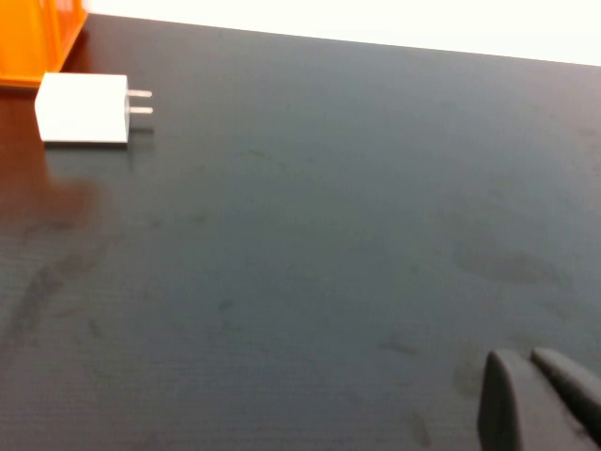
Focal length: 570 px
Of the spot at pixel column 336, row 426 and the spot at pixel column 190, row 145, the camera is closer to the spot at pixel column 336, row 426.
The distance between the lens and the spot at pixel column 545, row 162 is forty-six centimetres.
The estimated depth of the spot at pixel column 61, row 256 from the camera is thirty-one centimetres.
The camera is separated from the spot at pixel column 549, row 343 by thirty-two centimetres.
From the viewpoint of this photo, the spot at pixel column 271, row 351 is twenty-eight centimetres away.
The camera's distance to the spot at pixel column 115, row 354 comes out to twenty-seven centimetres.
